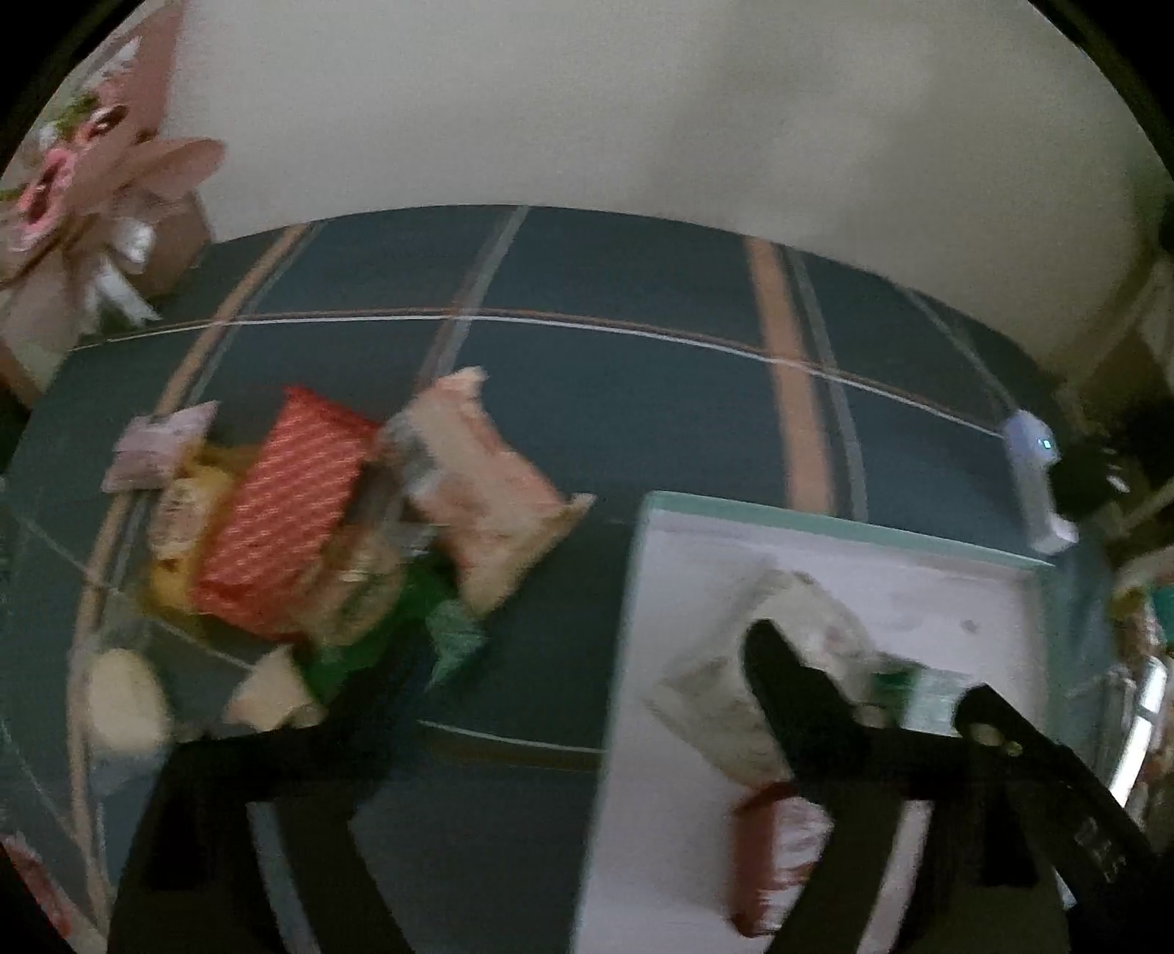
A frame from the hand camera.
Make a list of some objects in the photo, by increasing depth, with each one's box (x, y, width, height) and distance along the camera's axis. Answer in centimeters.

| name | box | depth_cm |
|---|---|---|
| green snack package | [870, 656, 107, 79] | 14.3 |
| brown snack package | [290, 525, 114, 121] | 14.9 |
| green snack package | [299, 553, 186, 151] | 16.0 |
| red snack package | [193, 387, 183, 251] | 18.3 |

